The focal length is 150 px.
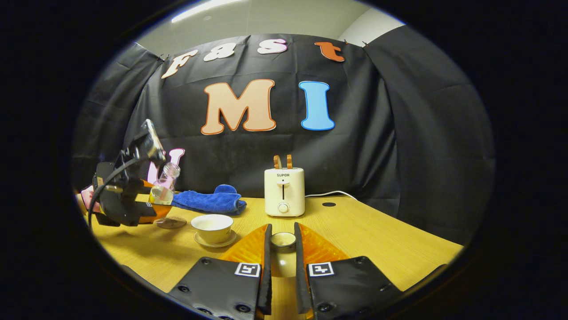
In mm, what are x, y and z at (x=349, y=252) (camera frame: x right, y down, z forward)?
(118, 182, 190)

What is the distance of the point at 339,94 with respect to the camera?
644 millimetres

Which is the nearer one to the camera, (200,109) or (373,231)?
(373,231)

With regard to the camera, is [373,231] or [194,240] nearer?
[194,240]

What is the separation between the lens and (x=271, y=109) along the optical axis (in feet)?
2.15

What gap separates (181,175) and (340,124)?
0.92m

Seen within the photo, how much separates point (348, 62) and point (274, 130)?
0.75 m

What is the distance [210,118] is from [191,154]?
248mm

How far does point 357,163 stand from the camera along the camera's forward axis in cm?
62.5

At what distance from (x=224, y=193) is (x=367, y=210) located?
53.2 centimetres

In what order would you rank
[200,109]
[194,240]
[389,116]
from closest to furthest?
[194,240] → [389,116] → [200,109]

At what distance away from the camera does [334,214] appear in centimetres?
41.2

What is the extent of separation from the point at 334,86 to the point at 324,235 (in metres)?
0.78

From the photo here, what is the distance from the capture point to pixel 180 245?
191 millimetres

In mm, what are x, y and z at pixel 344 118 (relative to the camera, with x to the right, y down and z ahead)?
(298, -253, 632)

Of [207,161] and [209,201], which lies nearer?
[209,201]

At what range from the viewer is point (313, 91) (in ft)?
2.13

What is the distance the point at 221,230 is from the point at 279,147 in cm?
51.9

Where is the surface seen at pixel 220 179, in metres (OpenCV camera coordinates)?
(-0.338, 0.097, 0.698)

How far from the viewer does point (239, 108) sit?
2.120ft

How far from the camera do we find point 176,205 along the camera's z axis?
0.43m

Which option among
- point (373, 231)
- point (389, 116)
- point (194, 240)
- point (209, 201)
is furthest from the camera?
point (389, 116)

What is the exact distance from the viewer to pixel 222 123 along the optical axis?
0.65 m
